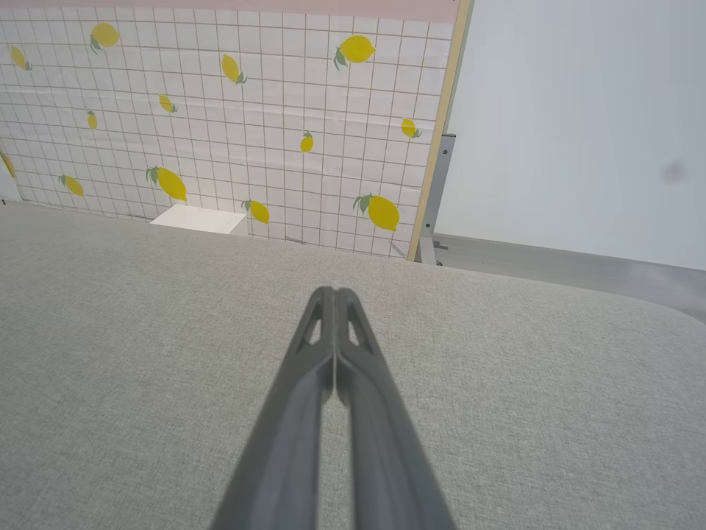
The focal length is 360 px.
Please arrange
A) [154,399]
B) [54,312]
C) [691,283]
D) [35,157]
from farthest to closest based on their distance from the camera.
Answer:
[691,283], [35,157], [54,312], [154,399]

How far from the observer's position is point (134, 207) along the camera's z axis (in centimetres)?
103.8

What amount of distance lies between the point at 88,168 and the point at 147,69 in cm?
37.4

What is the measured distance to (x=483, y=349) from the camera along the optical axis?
1.073 feet

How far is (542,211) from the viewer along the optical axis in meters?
1.072

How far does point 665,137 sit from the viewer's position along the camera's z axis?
0.929 meters

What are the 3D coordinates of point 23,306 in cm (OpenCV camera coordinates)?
(-30.1, 3.8, 30.2)

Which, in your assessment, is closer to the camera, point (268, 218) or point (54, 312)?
point (54, 312)

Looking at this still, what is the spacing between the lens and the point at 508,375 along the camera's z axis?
304 millimetres

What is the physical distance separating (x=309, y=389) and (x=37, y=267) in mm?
431

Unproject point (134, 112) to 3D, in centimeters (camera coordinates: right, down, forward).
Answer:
(-55.9, -39.4, 87.9)

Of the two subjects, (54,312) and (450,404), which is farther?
(54,312)

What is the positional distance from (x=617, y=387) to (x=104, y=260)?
505 mm

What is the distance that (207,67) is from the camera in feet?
2.635

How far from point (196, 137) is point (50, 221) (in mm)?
516

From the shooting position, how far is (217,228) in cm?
91.7

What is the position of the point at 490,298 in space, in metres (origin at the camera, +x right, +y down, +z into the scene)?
(0.145, 0.035, 0.399)

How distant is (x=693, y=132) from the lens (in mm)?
915

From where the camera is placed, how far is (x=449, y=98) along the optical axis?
0.783m

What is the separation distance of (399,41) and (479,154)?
1.306 ft

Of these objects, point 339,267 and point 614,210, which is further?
point 614,210

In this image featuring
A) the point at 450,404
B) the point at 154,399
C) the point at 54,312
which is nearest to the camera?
the point at 154,399

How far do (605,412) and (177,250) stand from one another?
436mm
